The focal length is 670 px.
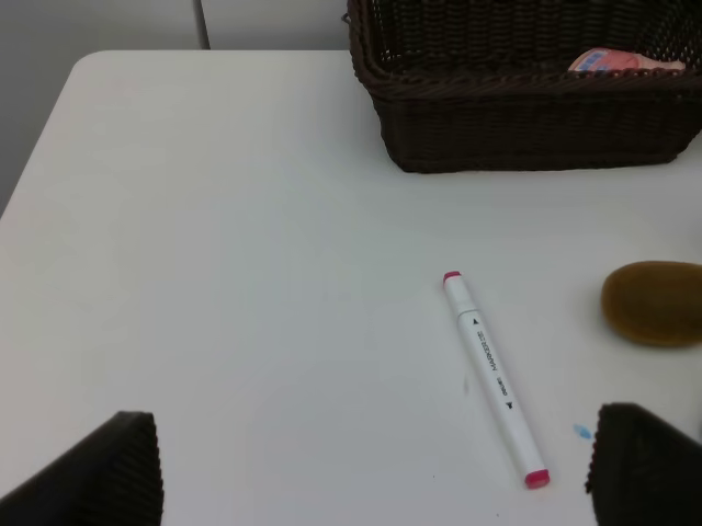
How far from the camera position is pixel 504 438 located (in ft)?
1.278

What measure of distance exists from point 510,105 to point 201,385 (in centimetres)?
29.2

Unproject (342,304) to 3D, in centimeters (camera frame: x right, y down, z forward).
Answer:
(-0.5, 3.1, 46.1)

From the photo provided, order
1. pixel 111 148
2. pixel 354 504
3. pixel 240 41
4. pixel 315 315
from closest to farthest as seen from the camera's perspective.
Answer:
pixel 354 504
pixel 315 315
pixel 111 148
pixel 240 41

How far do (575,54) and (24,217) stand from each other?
0.521 metres

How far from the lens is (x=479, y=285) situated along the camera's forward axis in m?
0.472

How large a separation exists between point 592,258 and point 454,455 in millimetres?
194

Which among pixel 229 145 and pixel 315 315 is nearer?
pixel 315 315

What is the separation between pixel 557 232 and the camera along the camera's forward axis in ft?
1.663

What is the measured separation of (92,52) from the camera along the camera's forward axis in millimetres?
730

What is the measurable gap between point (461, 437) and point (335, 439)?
0.074 m

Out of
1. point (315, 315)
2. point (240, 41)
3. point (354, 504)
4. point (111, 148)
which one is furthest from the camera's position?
point (240, 41)

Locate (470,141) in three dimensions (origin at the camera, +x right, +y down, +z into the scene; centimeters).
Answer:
(9.4, -9.1, 52.1)

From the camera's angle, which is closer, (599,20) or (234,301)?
(234,301)

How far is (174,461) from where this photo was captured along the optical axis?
1.262ft

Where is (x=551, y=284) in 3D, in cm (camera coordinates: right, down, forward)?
(14.2, 1.8, 47.2)

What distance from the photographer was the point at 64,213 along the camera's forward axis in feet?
1.718

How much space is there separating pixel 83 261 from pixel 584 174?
399 mm

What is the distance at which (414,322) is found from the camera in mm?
450

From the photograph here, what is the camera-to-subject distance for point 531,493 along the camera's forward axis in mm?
370

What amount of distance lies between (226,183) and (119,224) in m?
0.090

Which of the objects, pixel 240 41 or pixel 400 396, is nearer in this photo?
pixel 400 396

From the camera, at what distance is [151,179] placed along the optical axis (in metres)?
0.552
